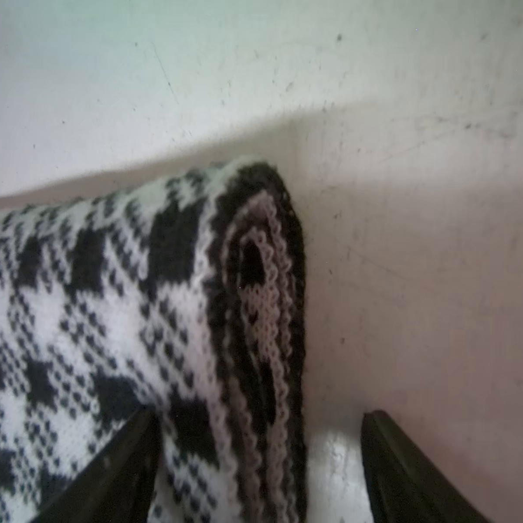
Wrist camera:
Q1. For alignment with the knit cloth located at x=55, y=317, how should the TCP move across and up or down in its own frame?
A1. 7.4 cm left, 2.6 cm up

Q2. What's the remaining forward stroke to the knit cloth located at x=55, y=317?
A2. 2.0 cm

